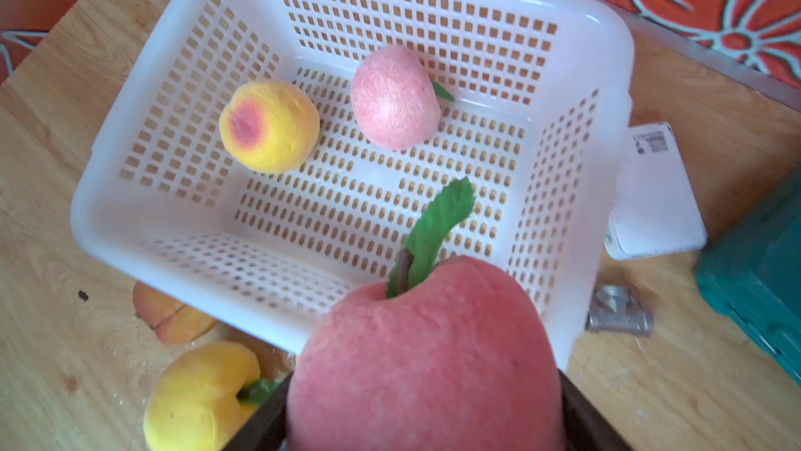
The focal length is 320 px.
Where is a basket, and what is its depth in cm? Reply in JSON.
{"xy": [256, 246], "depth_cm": 30.5}
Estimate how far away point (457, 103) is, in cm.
32.1
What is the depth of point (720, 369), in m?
0.253
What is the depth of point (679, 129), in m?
0.297
